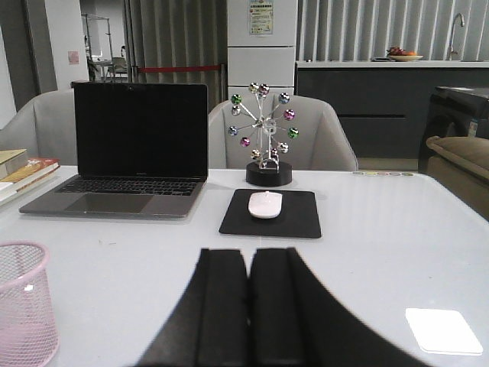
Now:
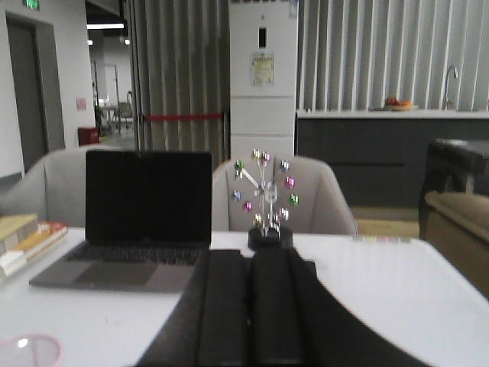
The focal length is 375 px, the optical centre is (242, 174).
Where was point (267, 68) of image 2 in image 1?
[265, 16]
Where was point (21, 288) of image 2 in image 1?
[12, 216]
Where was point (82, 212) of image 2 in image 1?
[74, 151]
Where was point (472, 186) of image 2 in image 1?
[475, 131]
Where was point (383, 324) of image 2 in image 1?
[384, 244]
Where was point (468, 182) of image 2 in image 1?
[471, 127]
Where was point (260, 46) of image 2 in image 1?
out of view
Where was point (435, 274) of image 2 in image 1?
[437, 202]
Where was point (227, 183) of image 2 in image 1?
[224, 122]
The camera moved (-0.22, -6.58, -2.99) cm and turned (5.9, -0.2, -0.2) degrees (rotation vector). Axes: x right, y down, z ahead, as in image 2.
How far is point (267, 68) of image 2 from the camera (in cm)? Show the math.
Match in image 1: (265, 16)
Lens distortion: small
Without the rotation = (265, 16) rotated by (-5.9, 0.2, 0.2) degrees = (266, 60)
Parallax in y = 60 - 68 = -8 px, too small to triangulate
Estimated depth ≈ 333.9 cm
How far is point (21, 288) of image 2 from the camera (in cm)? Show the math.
Match in image 1: (12, 216)
Lens distortion: small
Without the rotation = (12, 216) rotated by (-5.9, 0.2, 0.2) degrees = (10, 255)
Parallax in y = 255 - 288 = -33 px
Pixels from centre = 255 - 174 = 81 px
Depth = (focal length · move down - pixels from centre · move ahead) / parallax = (375 · (-6.58) - 81 · (-2.99)) / (-33) = (-2467.5 - (-242.19)) / (-33) = -2225.31 / (-33) = 67.4 cm
